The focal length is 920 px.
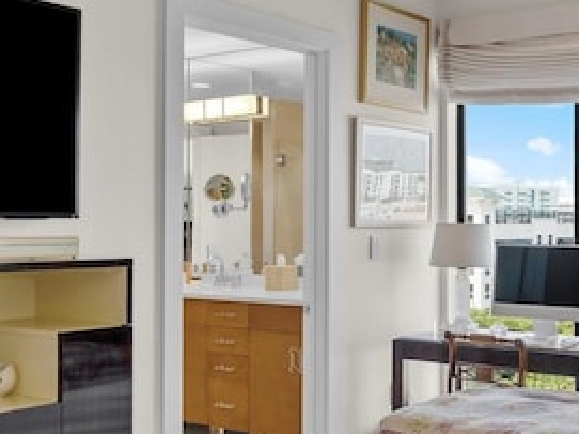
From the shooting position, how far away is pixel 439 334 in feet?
14.7

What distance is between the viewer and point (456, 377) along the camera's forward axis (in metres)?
4.25

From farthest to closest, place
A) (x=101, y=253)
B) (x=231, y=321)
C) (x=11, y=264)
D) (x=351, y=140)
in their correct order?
1. (x=231, y=321)
2. (x=351, y=140)
3. (x=101, y=253)
4. (x=11, y=264)

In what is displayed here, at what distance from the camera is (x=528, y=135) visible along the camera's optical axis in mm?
4752

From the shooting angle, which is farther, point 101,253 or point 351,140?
point 351,140

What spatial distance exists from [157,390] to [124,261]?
781mm

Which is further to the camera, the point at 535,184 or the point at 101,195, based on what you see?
the point at 535,184

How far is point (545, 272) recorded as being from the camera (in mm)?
4277

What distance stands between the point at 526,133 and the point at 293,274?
64.8 inches

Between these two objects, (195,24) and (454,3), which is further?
(454,3)

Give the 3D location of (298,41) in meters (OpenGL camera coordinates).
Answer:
(0.04, 0.77, -4.10)

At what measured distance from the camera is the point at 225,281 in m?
6.03

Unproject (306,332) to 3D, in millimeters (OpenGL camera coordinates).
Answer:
(85, -537, -4304)

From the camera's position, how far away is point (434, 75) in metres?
4.91

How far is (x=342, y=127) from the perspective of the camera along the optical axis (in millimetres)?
4349

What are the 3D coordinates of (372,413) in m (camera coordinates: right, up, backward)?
(0.41, -0.97, -4.51)

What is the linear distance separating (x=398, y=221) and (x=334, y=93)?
29.8 inches

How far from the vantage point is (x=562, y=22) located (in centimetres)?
441

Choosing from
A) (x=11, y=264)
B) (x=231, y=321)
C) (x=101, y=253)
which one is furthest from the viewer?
(x=231, y=321)

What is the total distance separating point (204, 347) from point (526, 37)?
2504 millimetres

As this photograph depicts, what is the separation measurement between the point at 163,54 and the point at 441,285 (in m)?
2.14

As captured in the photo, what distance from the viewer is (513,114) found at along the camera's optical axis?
4.81 m

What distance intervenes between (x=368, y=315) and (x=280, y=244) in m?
1.76
